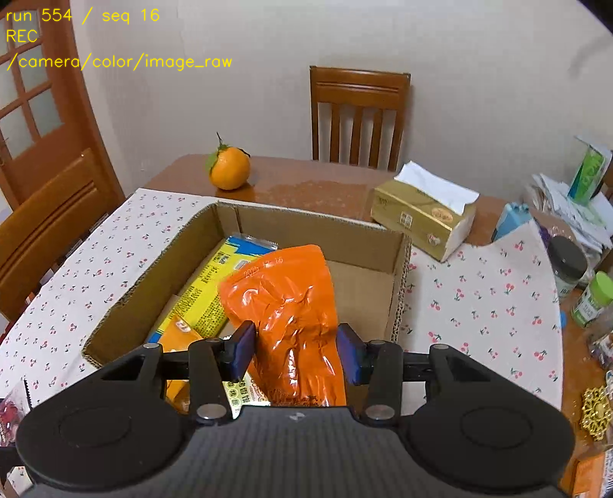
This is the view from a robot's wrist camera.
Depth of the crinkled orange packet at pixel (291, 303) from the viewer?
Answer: 0.143 m
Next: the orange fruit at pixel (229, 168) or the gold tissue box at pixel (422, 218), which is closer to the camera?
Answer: The gold tissue box
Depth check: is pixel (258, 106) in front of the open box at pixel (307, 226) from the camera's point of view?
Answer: No
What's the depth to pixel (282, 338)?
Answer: 0.132 m
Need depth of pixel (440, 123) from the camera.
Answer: 0.931 m
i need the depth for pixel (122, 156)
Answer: 1.668 m
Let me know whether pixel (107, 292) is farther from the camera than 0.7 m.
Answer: No
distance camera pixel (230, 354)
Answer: 0.100 m
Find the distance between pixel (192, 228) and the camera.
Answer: 0.330 m
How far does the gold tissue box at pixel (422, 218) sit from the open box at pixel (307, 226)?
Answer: 0.152 m
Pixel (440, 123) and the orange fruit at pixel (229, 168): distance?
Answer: 0.912 m
